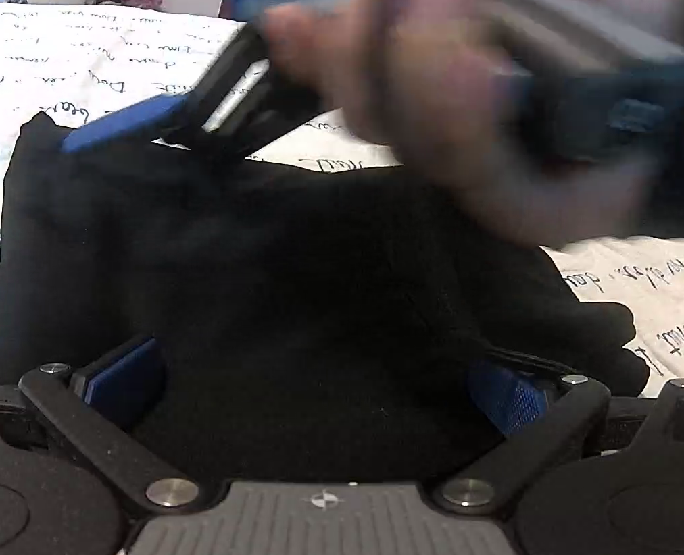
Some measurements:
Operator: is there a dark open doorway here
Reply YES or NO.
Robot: NO
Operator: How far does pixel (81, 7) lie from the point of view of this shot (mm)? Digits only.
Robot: 523
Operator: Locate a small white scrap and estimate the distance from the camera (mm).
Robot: not found
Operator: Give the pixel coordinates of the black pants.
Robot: (275, 275)
